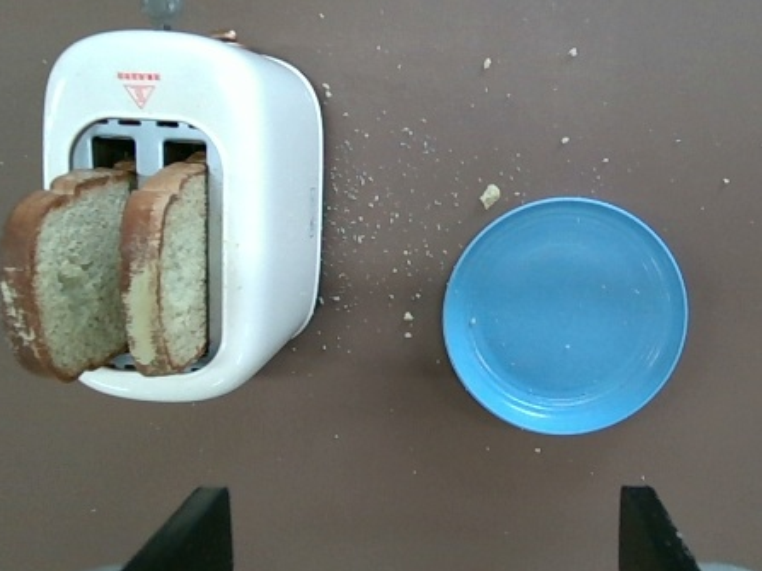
Q1. Which way should the camera pan to bring the white toaster at (266, 176) to the middle of the frame: left or right?
A1. left

Q2. Seen from the wrist camera, if the arm fetches the white toaster at (266, 176) and brings it back to the gripper's starting point, is the trip out a move to the left?
A2. yes

